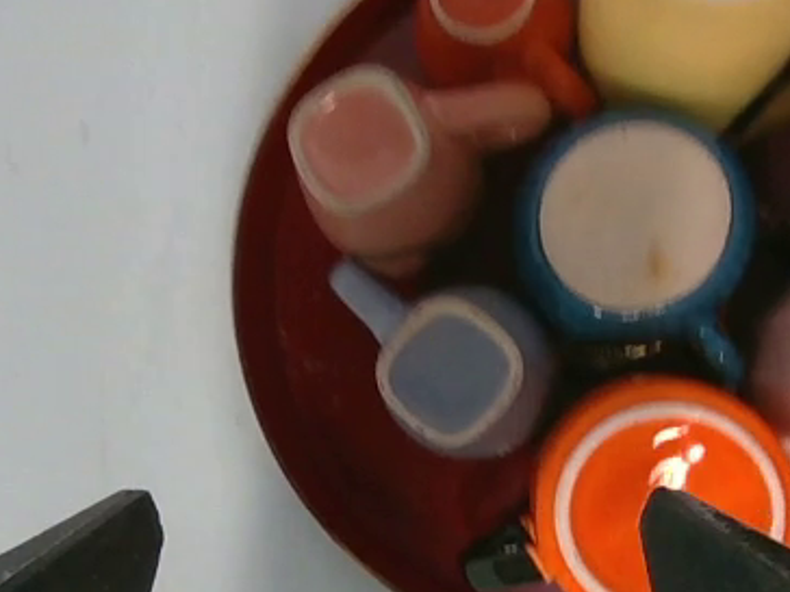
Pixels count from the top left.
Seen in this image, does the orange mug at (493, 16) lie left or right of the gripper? right
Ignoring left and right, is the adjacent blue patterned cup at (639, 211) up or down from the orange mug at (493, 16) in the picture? down
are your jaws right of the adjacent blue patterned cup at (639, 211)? no
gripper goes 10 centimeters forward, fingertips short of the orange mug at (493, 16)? yes
